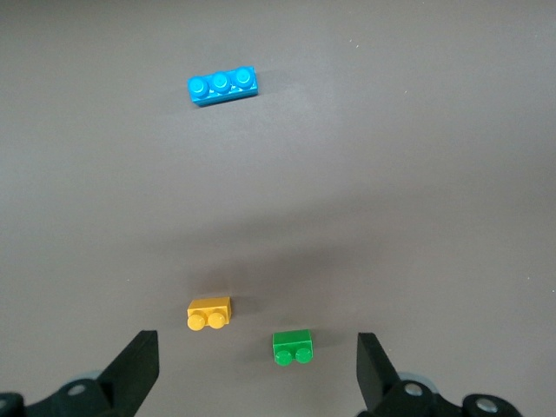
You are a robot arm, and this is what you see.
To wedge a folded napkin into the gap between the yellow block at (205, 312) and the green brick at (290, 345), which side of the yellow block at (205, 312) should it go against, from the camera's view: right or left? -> Right
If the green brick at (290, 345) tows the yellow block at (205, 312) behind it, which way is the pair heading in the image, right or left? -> Right
